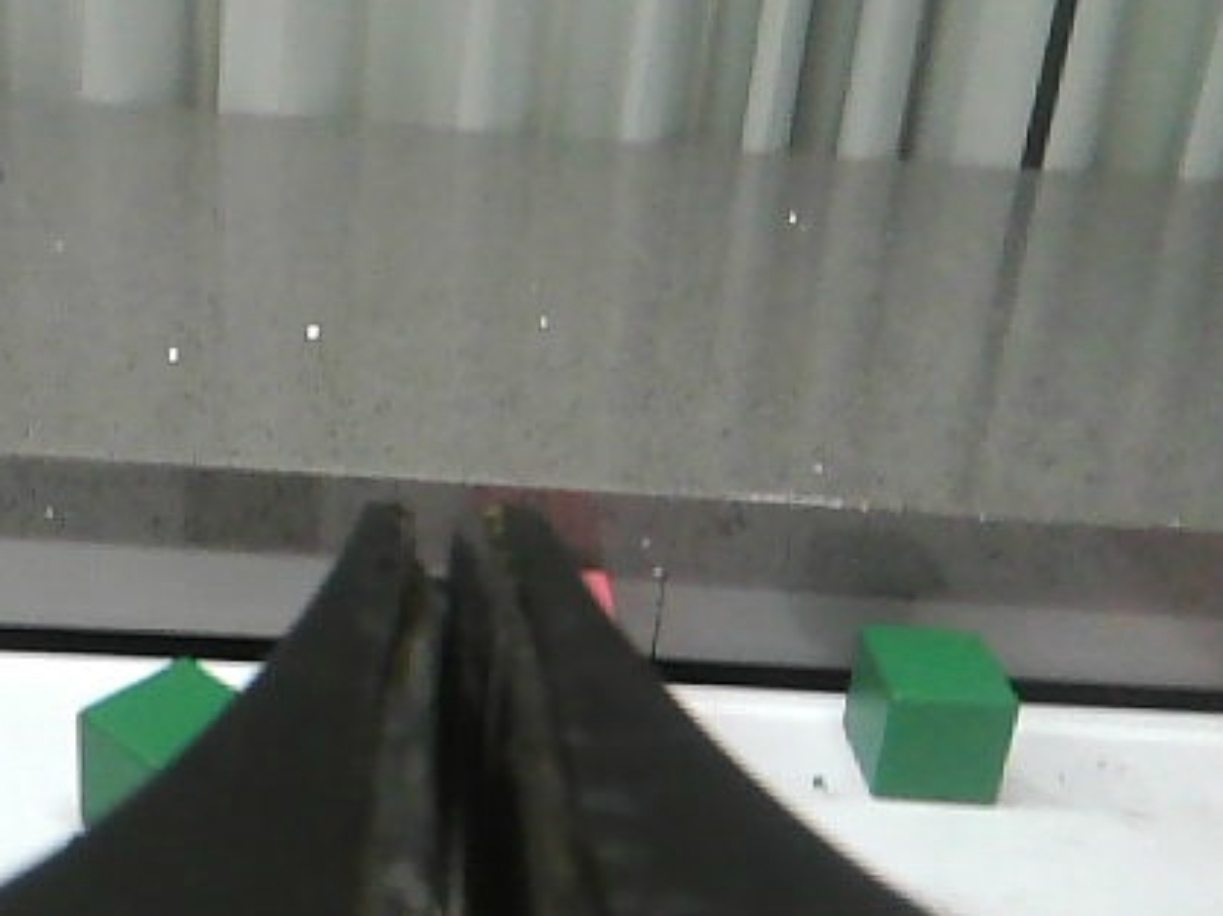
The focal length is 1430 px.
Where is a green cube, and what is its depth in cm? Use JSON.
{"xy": [928, 715], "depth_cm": 54.4}
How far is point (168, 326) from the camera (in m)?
0.72
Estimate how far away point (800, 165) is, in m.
1.14
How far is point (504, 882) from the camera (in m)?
0.09
